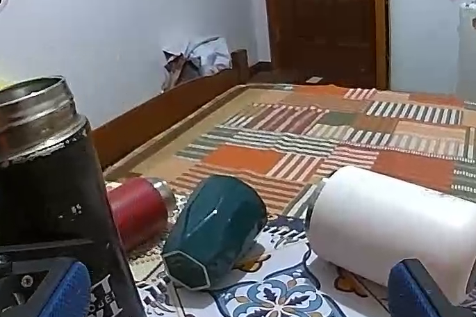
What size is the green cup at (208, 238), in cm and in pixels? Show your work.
Actual span ≈ 10.4 cm
Edge pixels: (179, 284), (245, 183)
Apparent span = √((245 - 179)² + (284 - 183)²) = 121 px
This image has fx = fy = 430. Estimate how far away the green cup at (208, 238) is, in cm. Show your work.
Distance from the camera = focal length × actual span / apparent span = 430 × 10.4 / 121 = 37.0 cm
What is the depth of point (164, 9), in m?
2.10
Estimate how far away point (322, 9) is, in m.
2.72
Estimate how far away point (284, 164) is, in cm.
96.5
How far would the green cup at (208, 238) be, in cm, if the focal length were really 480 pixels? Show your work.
Distance from the camera = focal length × actual span / apparent span = 480 × 10.4 / 121 = 41.3 cm
